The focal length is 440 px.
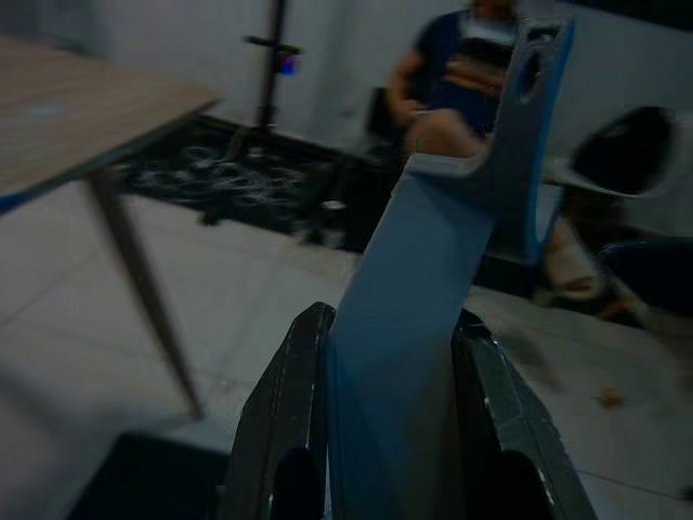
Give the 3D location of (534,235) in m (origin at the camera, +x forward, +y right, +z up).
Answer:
(0.098, 0.040, 0.004)

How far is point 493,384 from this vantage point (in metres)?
0.075

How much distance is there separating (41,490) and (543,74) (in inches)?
40.24

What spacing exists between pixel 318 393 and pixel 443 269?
0.125 ft

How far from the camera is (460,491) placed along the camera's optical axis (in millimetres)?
78

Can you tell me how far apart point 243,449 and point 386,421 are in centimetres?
2.9

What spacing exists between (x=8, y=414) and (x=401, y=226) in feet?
3.479

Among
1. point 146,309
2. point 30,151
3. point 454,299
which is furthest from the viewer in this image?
point 146,309

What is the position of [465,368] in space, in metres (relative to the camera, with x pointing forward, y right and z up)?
(0.085, 0.022, -0.022)

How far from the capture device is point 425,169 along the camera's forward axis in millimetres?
101

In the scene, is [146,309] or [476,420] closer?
[476,420]

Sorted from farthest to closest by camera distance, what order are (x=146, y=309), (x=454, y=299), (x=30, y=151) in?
(x=146, y=309) > (x=30, y=151) > (x=454, y=299)

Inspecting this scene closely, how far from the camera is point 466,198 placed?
98mm

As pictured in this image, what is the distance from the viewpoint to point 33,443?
0.824m

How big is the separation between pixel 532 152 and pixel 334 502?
7.4 cm

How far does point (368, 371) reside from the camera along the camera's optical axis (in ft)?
0.291

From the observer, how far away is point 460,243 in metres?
0.097

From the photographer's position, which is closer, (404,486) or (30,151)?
(404,486)

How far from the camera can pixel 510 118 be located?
83 millimetres

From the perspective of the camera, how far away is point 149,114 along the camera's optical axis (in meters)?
0.529

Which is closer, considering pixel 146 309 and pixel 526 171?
pixel 526 171

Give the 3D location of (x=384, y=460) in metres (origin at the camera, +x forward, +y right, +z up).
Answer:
(0.082, 0.006, -0.038)
